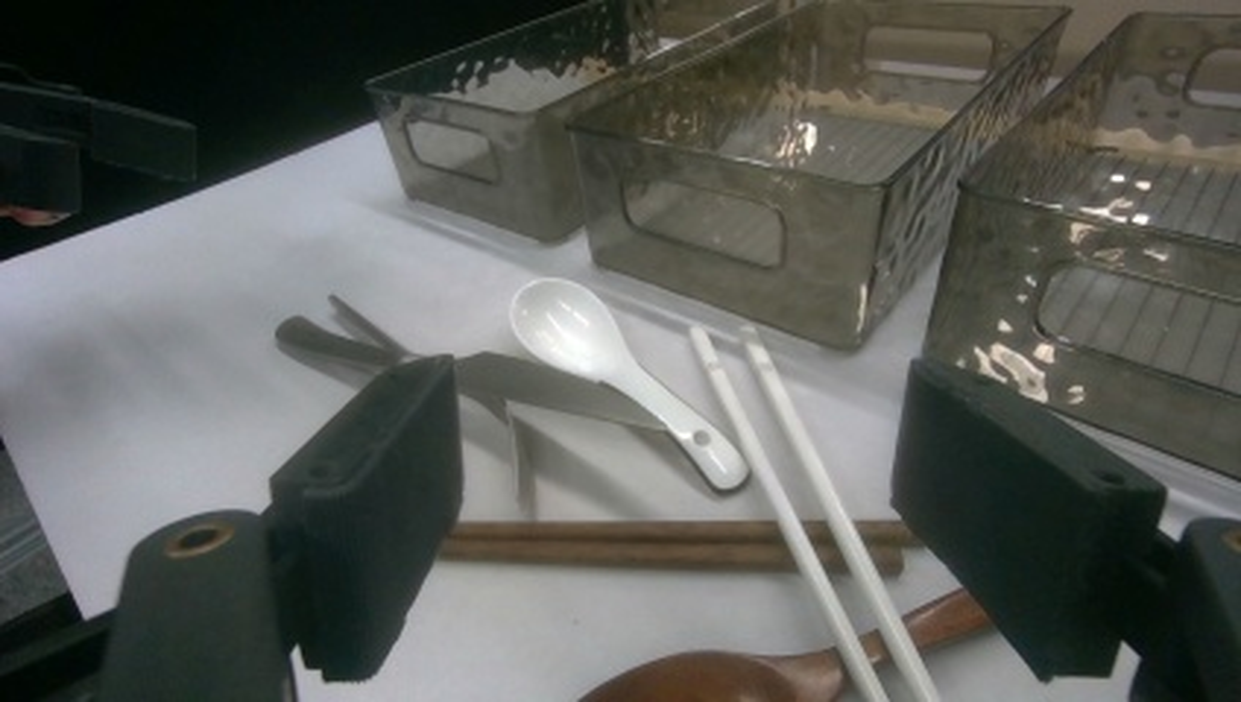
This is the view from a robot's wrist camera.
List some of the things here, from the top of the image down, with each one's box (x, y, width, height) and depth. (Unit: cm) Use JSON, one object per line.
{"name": "gray transparent plastic bin", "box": [366, 0, 424, 243], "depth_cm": 34.7}
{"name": "gray transparent plastic bin", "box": [568, 3, 500, 345], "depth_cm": 23.0}
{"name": "gray transparent plastic bin", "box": [925, 15, 316, 462], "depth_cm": 19.1}
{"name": "white spoon", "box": [509, 278, 240, 213], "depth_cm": 28.1}
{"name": "metal knife", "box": [275, 298, 392, 135], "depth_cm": 24.0}
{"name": "brown wooden chopstick", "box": [439, 535, 465, 41], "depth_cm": 20.5}

